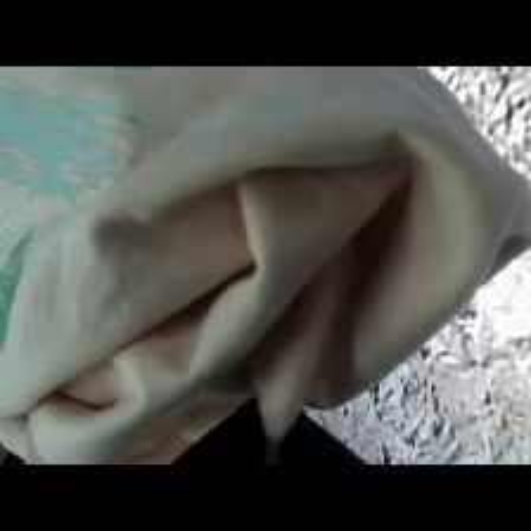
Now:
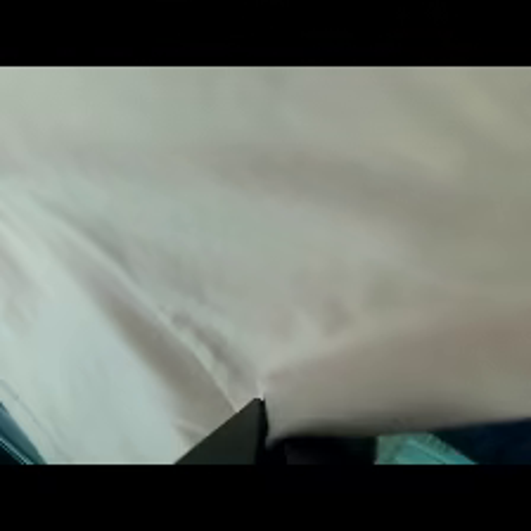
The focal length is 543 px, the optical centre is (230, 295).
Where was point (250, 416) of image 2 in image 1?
on the gripper
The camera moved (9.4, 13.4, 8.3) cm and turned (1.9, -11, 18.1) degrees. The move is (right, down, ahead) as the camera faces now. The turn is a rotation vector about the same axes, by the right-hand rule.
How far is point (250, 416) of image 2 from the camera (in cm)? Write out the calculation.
Match in image 1: it moves with the camera, so can't triangulate
Depth by eye ≈ 14.6 cm
